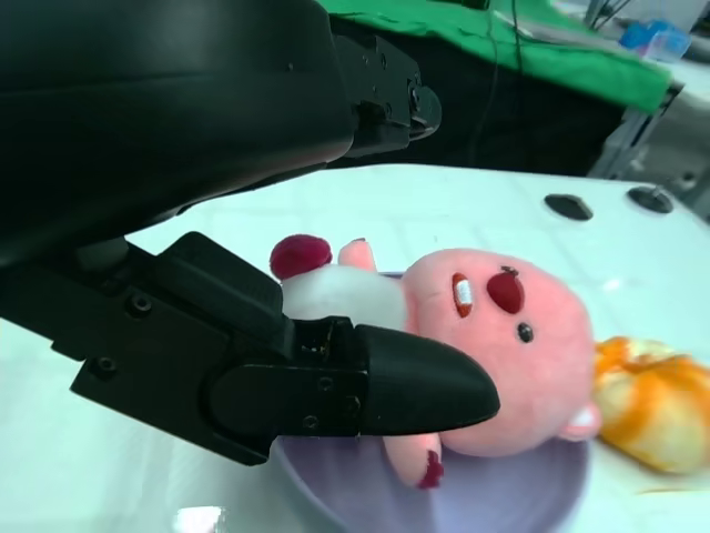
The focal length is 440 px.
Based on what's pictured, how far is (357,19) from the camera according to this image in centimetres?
70.1

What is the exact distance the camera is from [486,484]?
0.821ft

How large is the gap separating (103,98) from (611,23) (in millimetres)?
1587

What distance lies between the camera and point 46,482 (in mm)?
218

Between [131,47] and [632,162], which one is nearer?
[131,47]

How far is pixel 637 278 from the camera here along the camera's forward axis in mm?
455

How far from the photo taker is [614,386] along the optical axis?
28.7cm

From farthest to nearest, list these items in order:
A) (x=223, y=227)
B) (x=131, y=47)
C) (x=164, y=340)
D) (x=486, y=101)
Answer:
(x=486, y=101) → (x=223, y=227) → (x=164, y=340) → (x=131, y=47)

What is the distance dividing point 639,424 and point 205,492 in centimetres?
25.8

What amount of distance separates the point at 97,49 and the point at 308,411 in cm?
8.1

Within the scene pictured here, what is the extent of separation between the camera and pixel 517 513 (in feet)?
0.782

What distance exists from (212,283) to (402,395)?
5.4 cm

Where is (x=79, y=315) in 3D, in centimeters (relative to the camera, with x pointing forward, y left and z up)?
(8.1, 5.2, -0.9)

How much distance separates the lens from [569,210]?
1.774 ft

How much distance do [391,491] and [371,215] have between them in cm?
27.6

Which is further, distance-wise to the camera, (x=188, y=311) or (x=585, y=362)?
(x=585, y=362)

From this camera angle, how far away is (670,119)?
33.56 inches

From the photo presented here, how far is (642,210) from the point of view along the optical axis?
58.1 centimetres

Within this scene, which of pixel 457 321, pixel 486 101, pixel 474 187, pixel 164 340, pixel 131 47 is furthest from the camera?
pixel 486 101

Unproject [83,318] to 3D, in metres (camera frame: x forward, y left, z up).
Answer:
(0.081, 0.052, -0.010)

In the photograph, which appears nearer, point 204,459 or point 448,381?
point 448,381

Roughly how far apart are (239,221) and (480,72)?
55.6 cm

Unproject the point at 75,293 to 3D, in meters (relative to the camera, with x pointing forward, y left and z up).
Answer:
(0.079, 0.051, -0.005)
